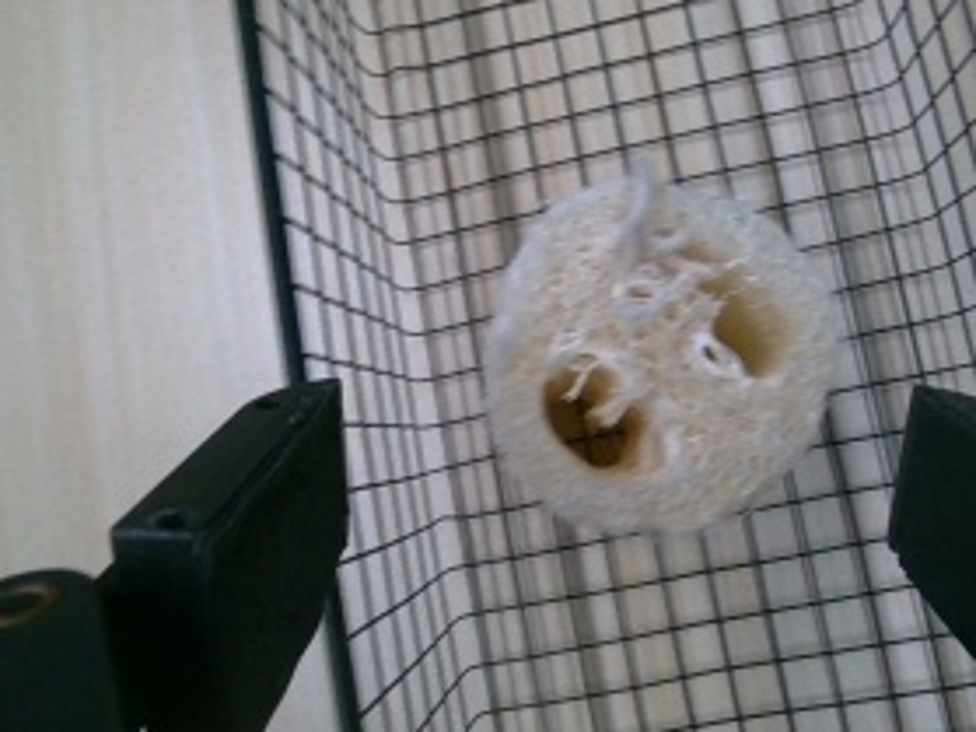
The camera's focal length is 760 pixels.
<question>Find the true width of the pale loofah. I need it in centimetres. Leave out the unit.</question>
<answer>5.5</answer>
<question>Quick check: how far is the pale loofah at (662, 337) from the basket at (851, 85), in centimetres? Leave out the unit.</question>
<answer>12.7</answer>
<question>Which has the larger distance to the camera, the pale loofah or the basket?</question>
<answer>basket</answer>
